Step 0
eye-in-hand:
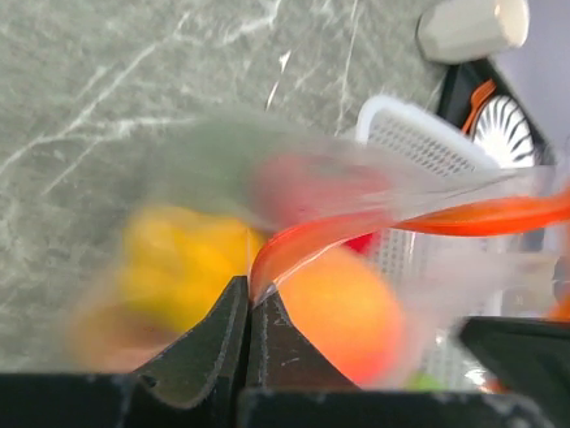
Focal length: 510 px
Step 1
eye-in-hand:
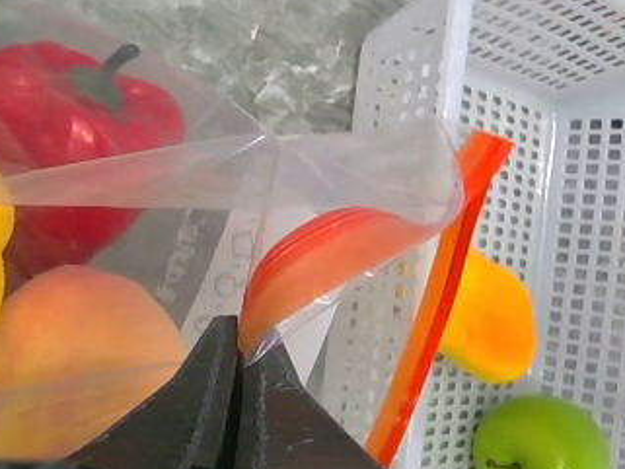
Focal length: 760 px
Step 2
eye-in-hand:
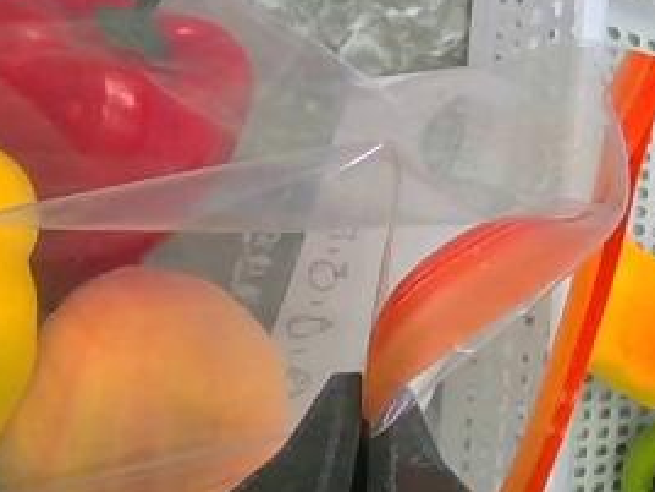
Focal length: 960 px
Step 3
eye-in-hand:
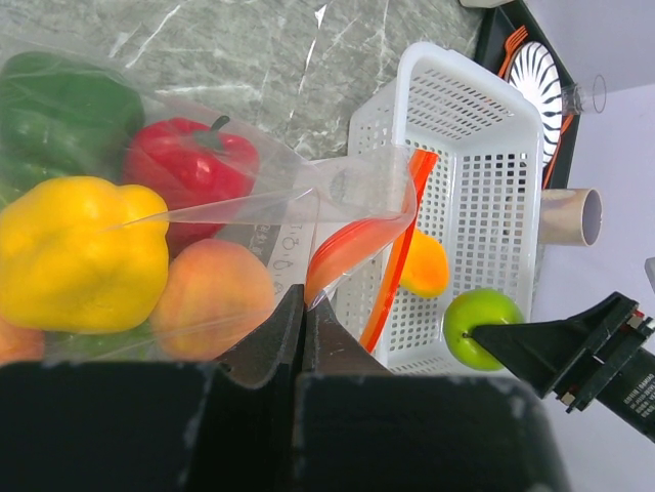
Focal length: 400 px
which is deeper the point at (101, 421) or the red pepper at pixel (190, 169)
the red pepper at pixel (190, 169)

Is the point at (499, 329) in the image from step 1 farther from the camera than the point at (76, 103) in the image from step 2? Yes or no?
yes

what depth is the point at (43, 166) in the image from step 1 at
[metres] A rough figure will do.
0.25 meters

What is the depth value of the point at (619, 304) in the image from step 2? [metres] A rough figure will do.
0.40 meters

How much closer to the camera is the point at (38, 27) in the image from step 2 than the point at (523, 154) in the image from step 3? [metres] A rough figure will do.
0.22 meters

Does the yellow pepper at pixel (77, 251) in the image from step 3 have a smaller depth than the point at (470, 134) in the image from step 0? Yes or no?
yes

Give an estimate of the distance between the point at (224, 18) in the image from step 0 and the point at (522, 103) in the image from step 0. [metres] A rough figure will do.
0.56 meters

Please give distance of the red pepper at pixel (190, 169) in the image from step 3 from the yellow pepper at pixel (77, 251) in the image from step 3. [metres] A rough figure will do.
0.09 meters

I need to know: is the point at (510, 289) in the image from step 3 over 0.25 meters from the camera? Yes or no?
yes

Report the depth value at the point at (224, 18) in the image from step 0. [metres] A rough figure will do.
0.46 meters

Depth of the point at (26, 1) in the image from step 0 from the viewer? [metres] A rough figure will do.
0.35 meters

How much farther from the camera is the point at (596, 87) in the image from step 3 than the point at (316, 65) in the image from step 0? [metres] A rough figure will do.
0.15 meters

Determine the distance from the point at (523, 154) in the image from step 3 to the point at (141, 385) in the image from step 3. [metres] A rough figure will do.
0.53 meters

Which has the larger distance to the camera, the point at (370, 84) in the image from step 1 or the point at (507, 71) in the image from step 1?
the point at (507, 71) in the image from step 1

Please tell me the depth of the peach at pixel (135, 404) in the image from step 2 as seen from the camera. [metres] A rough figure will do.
0.23 meters

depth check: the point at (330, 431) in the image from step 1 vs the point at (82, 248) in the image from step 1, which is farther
the point at (82, 248) in the image from step 1

